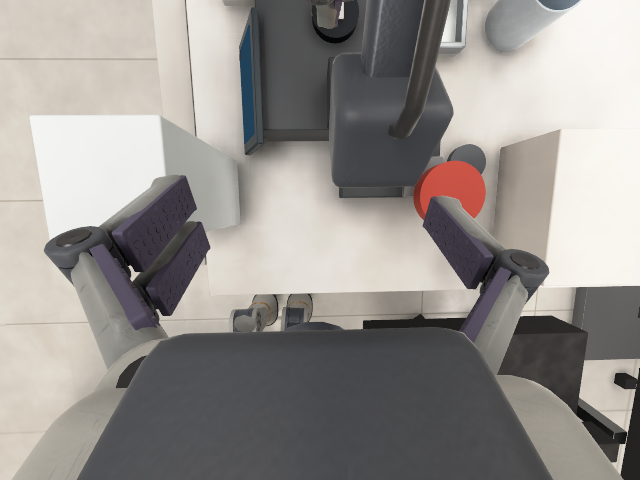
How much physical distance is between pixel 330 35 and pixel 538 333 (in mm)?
799

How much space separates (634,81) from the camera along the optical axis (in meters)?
0.352

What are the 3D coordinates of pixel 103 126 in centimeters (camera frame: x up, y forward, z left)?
(8.0, 17.3, 15.2)

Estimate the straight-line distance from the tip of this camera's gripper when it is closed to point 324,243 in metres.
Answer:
0.240

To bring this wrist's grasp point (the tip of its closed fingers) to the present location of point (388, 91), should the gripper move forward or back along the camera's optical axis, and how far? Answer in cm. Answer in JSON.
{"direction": "back", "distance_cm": 8.3}

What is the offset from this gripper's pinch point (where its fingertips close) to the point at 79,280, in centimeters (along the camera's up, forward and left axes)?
(-2.6, -6.4, 6.3)

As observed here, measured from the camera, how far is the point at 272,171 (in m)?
0.355

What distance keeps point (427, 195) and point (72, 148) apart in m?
0.327

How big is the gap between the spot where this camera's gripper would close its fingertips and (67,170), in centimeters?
18.6

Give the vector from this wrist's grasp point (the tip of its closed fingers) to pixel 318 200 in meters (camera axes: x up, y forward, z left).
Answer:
(0.043, 0.230, -0.001)

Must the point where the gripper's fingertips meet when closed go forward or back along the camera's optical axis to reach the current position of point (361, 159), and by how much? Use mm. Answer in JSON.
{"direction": "back", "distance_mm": 75}

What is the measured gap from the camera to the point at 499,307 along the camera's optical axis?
71mm

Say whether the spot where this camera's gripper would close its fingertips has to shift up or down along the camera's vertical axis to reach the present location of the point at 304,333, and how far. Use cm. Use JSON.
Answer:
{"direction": "down", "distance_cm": 2.3}

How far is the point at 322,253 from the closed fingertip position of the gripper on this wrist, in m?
0.244

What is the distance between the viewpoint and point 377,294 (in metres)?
1.250

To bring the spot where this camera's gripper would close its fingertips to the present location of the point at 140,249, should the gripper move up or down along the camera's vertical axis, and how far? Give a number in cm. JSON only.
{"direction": "down", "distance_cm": 1.8}

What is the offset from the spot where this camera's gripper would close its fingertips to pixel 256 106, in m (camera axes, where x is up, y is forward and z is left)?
(0.135, 0.145, 0.068)

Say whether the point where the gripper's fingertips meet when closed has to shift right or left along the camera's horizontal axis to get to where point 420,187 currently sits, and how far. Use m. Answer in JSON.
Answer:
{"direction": "right", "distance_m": 0.124}

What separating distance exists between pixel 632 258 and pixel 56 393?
213.4 centimetres

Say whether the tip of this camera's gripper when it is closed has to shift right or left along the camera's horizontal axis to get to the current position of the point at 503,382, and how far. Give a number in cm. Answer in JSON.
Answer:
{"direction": "right", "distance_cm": 3.3}
